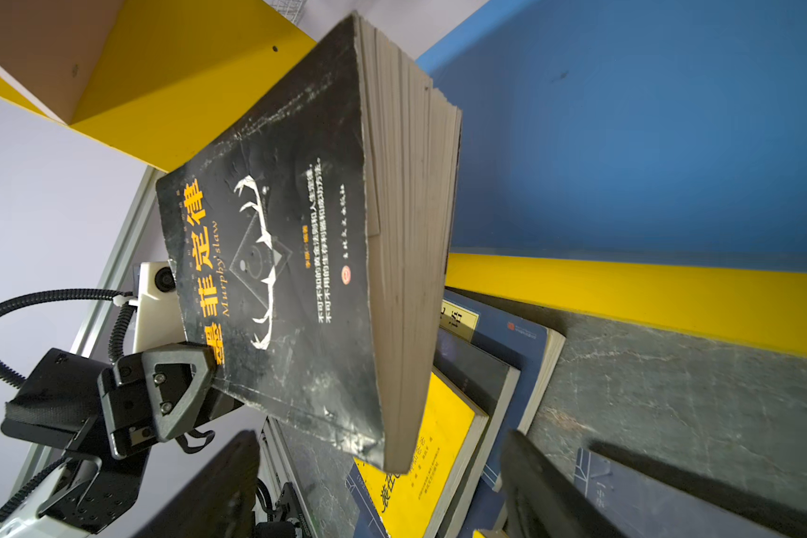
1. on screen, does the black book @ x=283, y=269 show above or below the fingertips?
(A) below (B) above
(B)
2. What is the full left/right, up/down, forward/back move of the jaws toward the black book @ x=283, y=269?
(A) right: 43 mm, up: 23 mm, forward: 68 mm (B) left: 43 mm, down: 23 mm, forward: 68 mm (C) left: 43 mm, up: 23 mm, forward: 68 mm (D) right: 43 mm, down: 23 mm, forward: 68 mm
(C)
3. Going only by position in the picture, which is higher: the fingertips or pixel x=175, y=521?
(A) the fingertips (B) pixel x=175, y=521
(A)
